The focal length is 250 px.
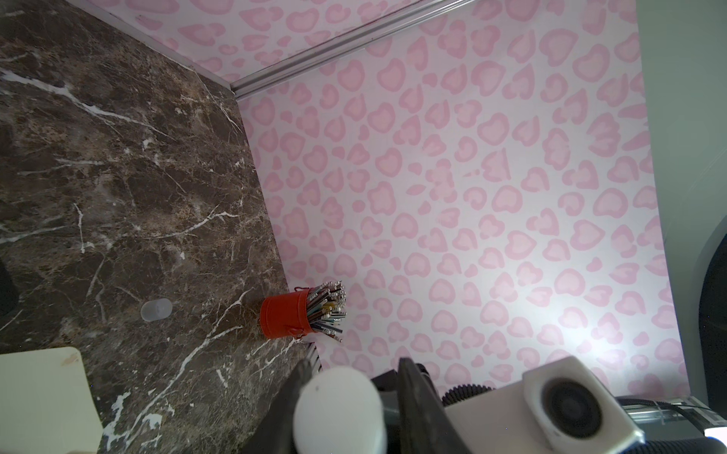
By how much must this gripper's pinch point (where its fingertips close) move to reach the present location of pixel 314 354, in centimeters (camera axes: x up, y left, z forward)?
(-31.6, 11.8, 68.7)

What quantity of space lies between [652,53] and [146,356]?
1.071 metres

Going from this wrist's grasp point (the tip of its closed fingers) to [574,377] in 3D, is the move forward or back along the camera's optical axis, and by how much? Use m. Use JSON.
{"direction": "forward", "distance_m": 0.022}

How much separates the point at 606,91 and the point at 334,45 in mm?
637

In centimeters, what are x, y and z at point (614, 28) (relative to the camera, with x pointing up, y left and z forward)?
(40.4, -57.0, 55.4)

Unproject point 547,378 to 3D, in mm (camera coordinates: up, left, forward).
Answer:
(-69, -94, 122)

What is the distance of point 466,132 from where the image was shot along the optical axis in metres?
0.640

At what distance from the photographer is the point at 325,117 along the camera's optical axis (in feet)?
2.275

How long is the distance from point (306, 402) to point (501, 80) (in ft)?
2.466

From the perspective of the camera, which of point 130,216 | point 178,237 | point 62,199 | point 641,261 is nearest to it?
point 62,199

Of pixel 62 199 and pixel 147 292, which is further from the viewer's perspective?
pixel 147 292

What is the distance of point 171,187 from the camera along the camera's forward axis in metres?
0.423

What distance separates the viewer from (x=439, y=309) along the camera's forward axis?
0.718 m

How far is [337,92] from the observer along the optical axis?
0.677 meters

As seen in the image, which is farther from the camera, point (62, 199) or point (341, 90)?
point (341, 90)

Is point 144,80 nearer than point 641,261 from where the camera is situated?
Yes

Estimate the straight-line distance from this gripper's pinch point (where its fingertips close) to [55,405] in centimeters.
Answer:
34.1

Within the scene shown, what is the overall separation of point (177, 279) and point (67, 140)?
0.208m

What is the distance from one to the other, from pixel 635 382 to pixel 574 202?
1.533ft

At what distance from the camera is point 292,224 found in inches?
29.81

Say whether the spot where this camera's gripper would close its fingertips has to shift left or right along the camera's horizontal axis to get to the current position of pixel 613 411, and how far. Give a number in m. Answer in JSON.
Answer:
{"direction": "right", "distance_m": 0.107}

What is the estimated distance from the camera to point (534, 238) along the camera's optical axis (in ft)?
2.136

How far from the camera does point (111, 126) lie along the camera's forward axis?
35.2 centimetres

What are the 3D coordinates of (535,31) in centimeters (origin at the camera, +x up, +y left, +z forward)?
(41.8, -41.6, 58.0)

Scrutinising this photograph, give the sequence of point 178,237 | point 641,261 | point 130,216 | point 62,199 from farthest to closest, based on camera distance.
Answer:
point 641,261 > point 178,237 > point 130,216 > point 62,199

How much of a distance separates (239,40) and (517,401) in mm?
695

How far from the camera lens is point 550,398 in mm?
121
